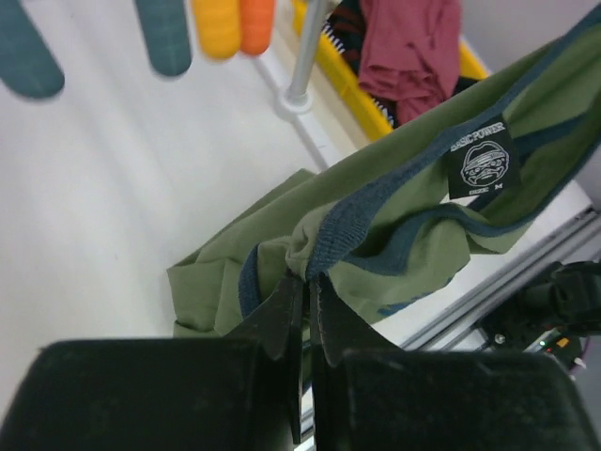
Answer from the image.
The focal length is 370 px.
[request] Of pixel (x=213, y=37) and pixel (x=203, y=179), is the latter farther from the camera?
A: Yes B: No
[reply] A
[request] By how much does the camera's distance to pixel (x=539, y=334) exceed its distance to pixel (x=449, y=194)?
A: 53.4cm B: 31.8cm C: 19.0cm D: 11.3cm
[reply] B
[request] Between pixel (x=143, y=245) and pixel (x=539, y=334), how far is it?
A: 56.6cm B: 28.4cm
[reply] A
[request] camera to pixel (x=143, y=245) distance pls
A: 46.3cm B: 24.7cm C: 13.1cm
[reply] A
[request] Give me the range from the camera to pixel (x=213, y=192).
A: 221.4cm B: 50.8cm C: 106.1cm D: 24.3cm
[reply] B
